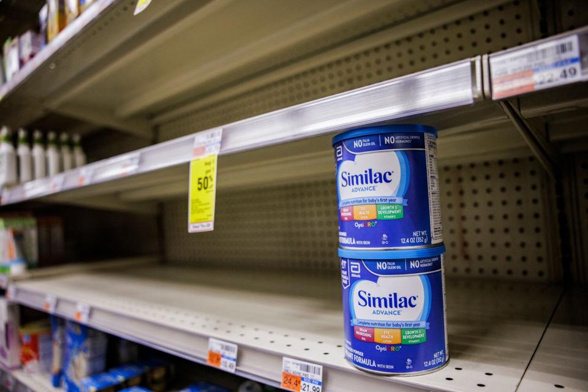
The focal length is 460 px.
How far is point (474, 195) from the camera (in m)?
0.808
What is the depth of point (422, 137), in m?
0.468
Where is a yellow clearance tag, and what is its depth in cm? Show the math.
Position in the image: (203, 181)
Opposite edges: (199, 231), (207, 131)
Size in the image = √((207 - 199)² + (231 - 131)²) = 100 px
Physical size ≈ 13.9 cm
Distance from the camera = focal length · physical size / size in the image = 460 · 13.9 / 100 = 63.9 cm
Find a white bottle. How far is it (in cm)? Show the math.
Position in the image: (24, 157)
Opposite edges: (21, 128), (26, 182)
Size in the image = √((26 - 21)² + (182 - 128)²) = 54 px
Physical size ≈ 15.4 cm
Distance from the camera = focal length · physical size / size in the image = 460 · 15.4 / 54 = 131.2 cm
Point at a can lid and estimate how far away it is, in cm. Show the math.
Position in the image: (384, 131)
Opposite edges: (332, 138), (435, 128)
Size in the image = √((435 - 332)² + (138 - 128)²) = 103 px
Physical size ≈ 10.5 cm
Distance from the camera = focal length · physical size / size in the image = 460 · 10.5 / 103 = 46.9 cm
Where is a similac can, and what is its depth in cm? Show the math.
Position in the image: (395, 310)
Opposite edges: (386, 251), (403, 373)
Size in the image = √((403 - 386)² + (373 - 251)²) = 123 px
Physical size ≈ 12.3 cm
Distance from the camera = focal length · physical size / size in the image = 460 · 12.3 / 123 = 46.0 cm
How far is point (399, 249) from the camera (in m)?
0.456
